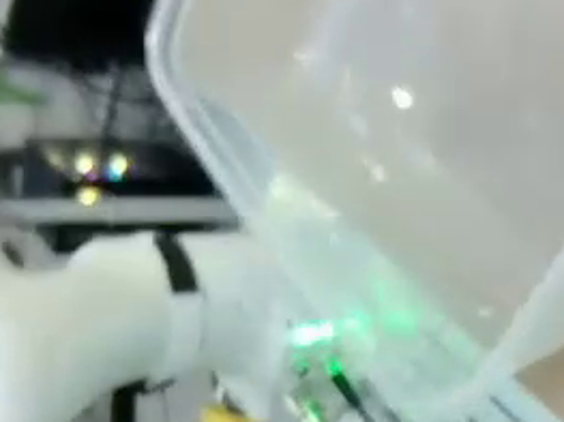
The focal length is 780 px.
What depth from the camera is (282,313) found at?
2.096 feet

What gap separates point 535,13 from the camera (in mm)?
389

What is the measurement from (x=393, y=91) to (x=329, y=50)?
0.235ft

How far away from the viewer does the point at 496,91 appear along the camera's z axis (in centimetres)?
41.0

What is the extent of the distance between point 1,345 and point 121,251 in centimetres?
13.2

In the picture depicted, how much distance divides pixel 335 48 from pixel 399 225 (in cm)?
13.5

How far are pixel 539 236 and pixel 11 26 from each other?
137.5cm

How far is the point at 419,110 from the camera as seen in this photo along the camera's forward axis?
17.99 inches

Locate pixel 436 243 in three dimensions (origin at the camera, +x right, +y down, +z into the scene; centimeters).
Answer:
(8.9, 1.8, 44.5)

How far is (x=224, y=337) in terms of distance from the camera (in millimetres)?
620

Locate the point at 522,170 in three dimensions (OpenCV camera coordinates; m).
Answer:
(0.125, -0.023, 0.397)

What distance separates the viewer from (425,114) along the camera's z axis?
1.486 feet

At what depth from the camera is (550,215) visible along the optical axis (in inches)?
14.99

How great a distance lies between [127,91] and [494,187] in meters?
2.098

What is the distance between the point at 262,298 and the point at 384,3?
265mm

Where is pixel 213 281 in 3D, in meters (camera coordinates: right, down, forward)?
(-0.055, 0.055, 0.616)

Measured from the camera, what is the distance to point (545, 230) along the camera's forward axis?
0.383 meters

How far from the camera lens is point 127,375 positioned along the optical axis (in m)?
0.591
